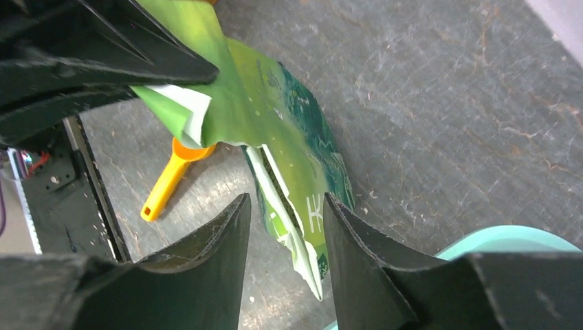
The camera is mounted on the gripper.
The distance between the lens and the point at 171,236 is 17.9 inches.
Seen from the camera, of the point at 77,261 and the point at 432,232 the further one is the point at 432,232.
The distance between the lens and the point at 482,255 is 1.4 inches.
